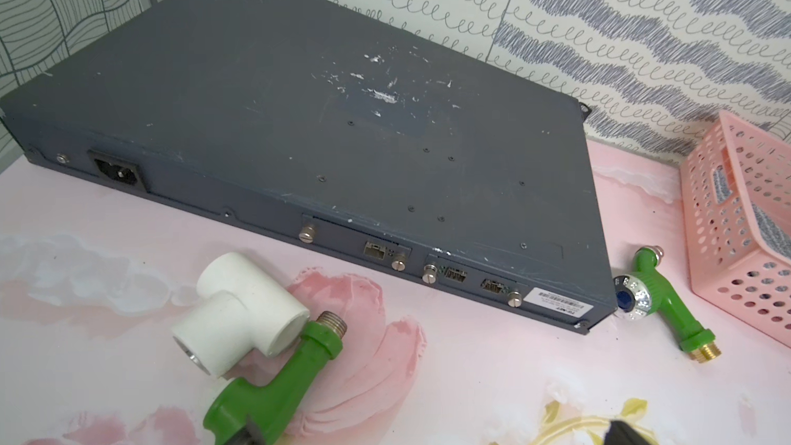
Sweeping right in the camera image, does the gripper travel away from or toward the green tap fitting @ x=645, y=293?
toward
If the gripper closed right now aiming at the green tap fitting @ x=645, y=293, on which side of the gripper, from the camera's view, would the green tap fitting @ x=645, y=293 be left behind, left or right?
right
